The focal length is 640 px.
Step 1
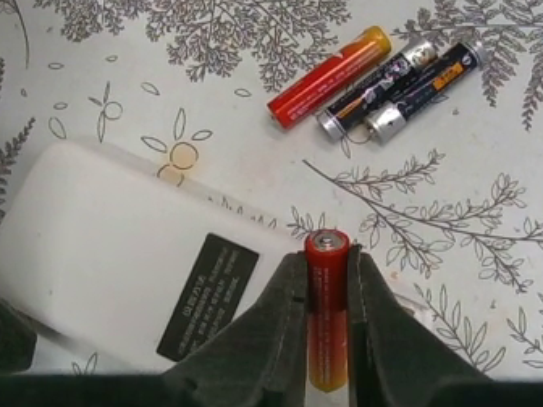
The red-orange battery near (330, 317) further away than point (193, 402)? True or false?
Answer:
True.
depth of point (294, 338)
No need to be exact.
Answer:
101mm.
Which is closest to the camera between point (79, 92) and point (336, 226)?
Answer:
Point (336, 226).
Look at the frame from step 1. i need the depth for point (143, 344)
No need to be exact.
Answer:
184mm.
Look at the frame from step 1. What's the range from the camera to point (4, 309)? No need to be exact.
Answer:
179mm.
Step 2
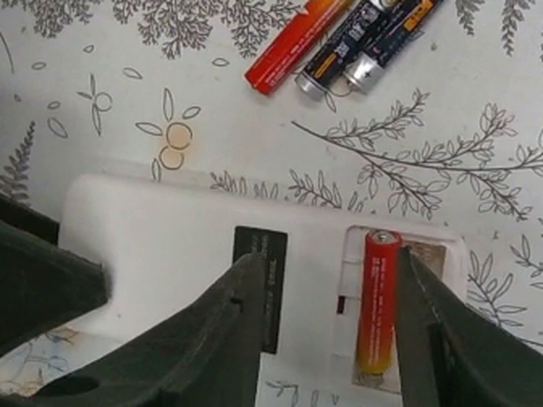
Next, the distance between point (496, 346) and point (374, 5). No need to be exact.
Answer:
123mm.
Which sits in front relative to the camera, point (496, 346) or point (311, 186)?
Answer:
Point (496, 346).
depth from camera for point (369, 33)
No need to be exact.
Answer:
186mm.
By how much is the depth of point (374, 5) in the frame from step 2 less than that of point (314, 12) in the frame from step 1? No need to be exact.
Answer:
28mm.
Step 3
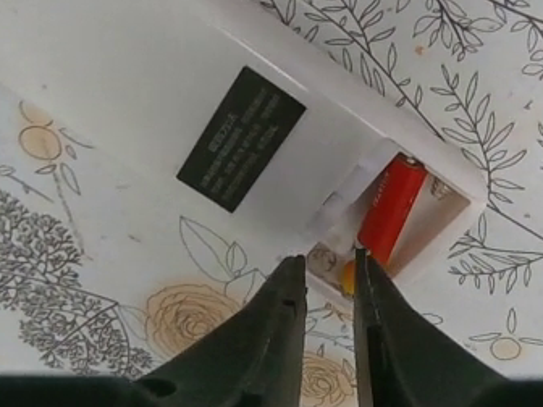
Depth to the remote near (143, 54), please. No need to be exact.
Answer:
147mm.
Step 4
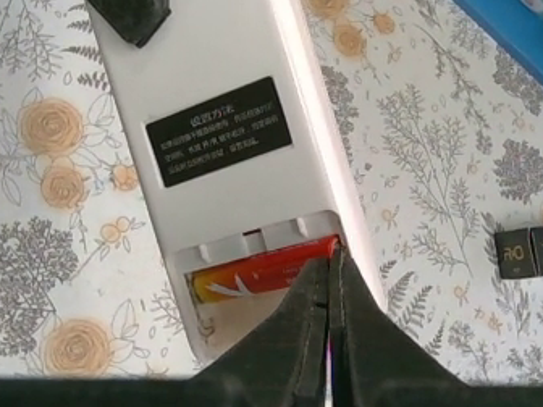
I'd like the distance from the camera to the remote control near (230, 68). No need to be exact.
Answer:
151mm.
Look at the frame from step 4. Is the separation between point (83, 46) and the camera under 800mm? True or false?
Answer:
True.
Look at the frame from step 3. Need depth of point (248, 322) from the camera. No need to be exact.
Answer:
104mm.
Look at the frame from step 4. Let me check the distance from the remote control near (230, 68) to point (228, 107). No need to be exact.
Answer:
9mm.
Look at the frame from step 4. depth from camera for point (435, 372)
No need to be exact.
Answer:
80mm.
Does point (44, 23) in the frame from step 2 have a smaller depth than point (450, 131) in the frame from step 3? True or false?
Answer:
False.
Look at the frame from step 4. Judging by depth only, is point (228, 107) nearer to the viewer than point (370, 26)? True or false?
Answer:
True.
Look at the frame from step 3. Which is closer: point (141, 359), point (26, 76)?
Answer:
Point (26, 76).
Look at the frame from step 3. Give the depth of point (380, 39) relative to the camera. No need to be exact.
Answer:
149mm.
